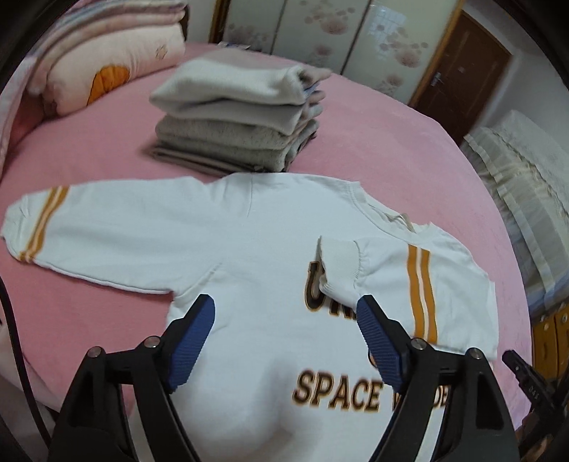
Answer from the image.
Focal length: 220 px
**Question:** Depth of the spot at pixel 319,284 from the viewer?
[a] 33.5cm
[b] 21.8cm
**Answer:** b

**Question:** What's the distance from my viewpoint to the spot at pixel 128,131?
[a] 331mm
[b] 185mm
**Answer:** a

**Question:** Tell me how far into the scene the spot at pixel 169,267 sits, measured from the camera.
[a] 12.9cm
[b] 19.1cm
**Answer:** b

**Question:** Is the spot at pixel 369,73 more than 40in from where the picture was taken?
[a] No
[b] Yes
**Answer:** b

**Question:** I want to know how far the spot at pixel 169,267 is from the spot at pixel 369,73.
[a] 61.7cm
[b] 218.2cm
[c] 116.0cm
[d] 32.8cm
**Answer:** b

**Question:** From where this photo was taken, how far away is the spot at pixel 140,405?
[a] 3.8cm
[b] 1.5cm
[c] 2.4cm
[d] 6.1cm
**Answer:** a

